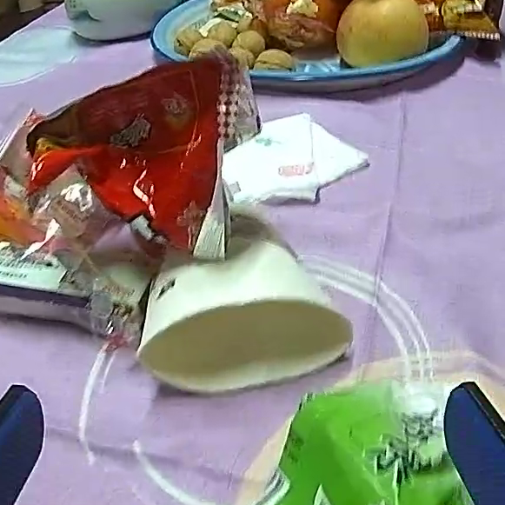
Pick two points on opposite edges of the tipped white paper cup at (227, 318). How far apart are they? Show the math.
Physical span ≈ 6.3 cm
Edge pixels: (188, 262), (273, 383)
Span in pixels = sqrt((273 - 188)^2 + (383 - 262)^2) = 148 px
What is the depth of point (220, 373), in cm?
22.1
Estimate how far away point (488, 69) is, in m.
0.440
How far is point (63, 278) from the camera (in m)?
0.252
